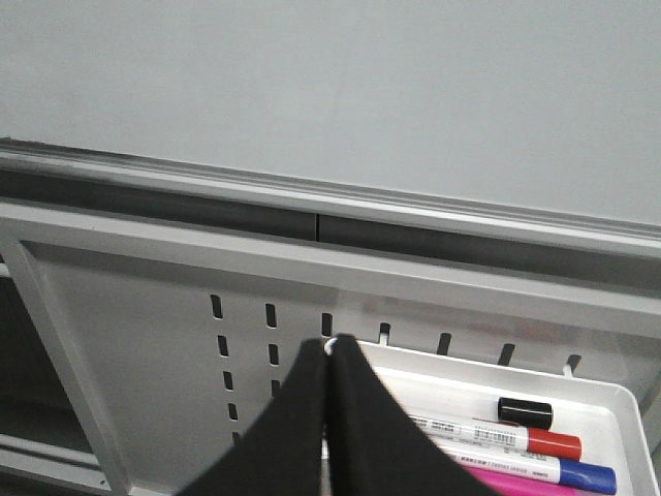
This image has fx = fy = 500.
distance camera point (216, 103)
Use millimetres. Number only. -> 256
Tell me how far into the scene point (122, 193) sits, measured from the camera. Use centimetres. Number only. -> 30.5
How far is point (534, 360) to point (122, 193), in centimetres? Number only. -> 28.4
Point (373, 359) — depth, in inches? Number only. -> 13.9
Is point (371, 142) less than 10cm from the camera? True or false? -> false
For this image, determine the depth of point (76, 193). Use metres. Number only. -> 0.313
